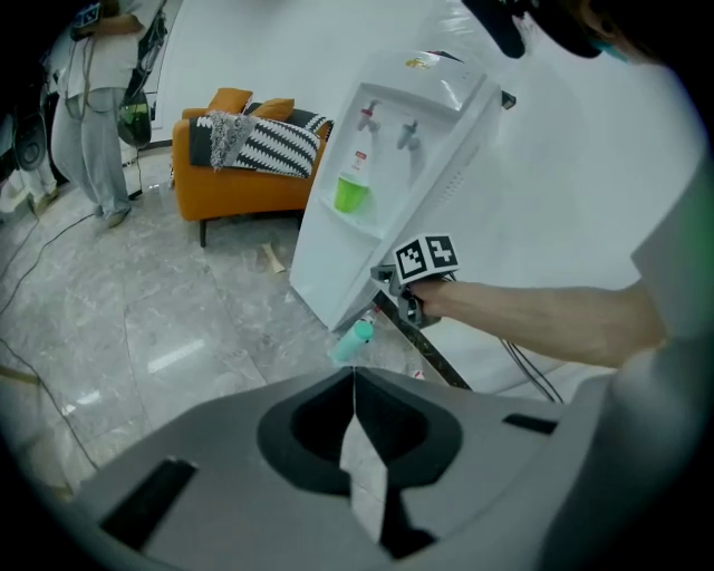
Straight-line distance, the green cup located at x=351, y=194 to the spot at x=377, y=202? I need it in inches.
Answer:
Somewhere around 2.6 inches.
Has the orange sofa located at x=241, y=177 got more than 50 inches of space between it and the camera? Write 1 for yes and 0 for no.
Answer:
0
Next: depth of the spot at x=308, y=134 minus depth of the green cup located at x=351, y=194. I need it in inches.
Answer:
My estimate is 9.1 inches.
